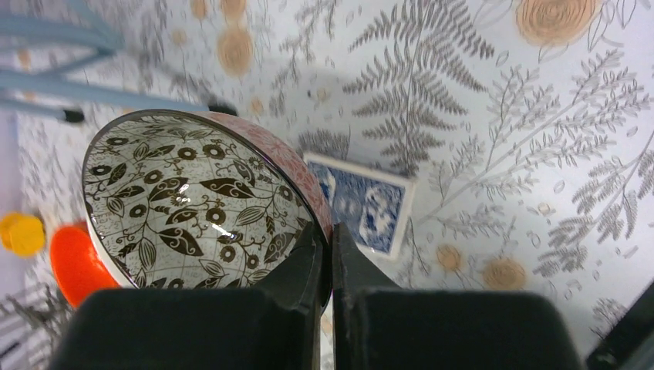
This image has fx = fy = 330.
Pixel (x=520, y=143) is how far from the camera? 8.5 in
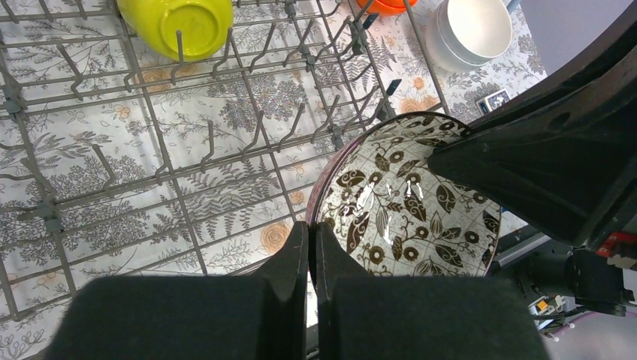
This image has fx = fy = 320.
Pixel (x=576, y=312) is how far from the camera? 21.4 in
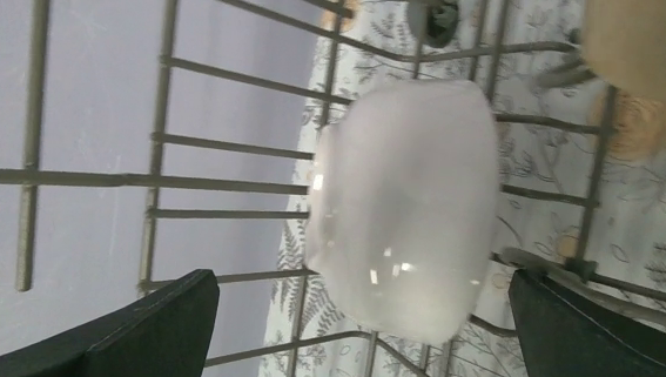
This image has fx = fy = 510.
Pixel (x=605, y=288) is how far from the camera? 8.7 in
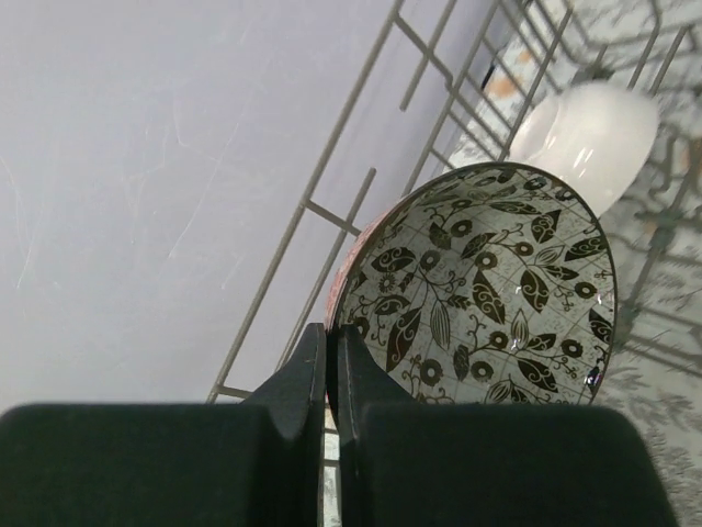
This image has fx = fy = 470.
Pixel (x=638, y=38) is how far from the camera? 17.0 in
